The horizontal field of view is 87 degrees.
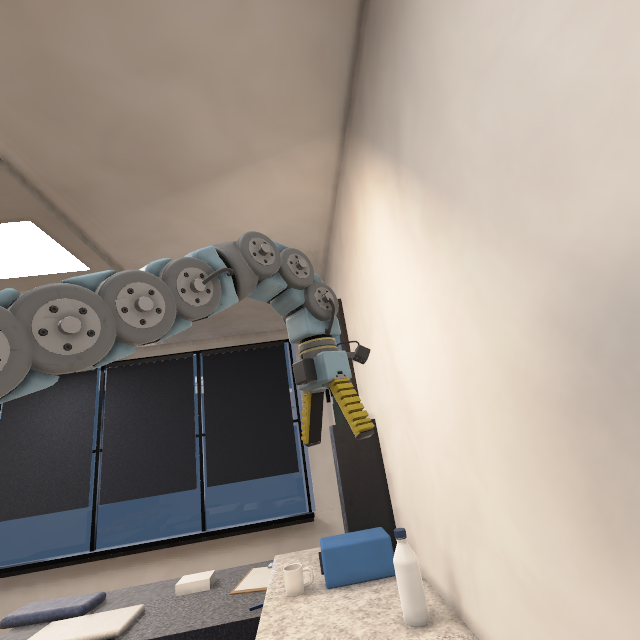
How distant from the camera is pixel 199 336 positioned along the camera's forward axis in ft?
12.488

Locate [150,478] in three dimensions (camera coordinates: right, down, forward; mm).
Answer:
(-1677, 1568, 3340)

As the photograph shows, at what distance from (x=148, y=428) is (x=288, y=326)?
11.714ft

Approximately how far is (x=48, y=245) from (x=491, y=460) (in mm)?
2279

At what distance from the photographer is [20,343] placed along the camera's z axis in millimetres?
276

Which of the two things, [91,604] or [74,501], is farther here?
[74,501]

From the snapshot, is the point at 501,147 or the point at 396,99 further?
the point at 396,99

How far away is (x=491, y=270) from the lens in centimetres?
58.4

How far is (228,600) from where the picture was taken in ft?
6.001

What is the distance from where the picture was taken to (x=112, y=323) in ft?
1.086

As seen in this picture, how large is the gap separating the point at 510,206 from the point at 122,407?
3997 mm

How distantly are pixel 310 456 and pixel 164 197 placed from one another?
2842mm

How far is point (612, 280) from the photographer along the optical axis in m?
0.372

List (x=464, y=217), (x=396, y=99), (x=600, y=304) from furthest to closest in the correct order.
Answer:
(x=396, y=99), (x=464, y=217), (x=600, y=304)

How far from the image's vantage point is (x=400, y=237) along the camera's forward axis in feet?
3.265

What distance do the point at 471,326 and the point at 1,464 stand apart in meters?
4.553

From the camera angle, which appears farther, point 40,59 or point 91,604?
point 91,604

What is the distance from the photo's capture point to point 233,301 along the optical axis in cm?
45.8

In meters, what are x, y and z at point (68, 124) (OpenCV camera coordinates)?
(-0.956, -0.744, 1.284)

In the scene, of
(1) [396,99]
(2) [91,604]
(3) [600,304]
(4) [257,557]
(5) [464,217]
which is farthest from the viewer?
(4) [257,557]

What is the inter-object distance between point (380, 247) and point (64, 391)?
12.774 feet

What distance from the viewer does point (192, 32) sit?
3.492ft

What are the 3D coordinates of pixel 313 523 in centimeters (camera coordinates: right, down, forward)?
(-6.4, 201.7, 334.7)
